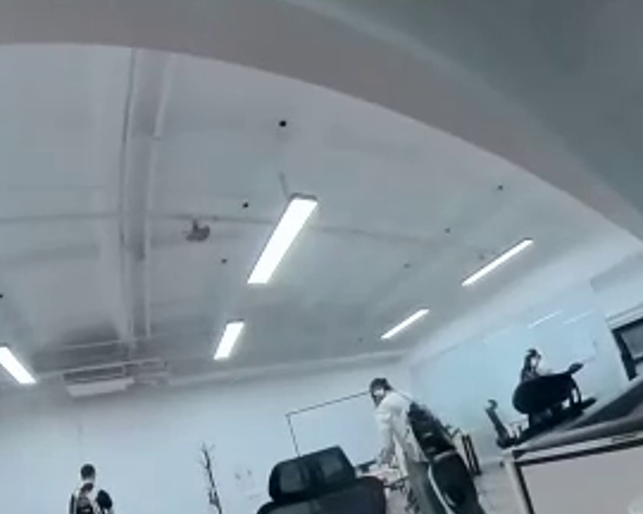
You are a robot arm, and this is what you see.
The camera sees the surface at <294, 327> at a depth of 611.2 centimetres.
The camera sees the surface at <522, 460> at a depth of 58.5 centimetres.
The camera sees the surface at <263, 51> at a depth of 101.1 centimetres.
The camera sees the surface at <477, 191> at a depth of 437.2 centimetres.
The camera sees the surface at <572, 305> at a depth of 425.1 centimetres.
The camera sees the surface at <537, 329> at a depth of 461.1 centimetres.
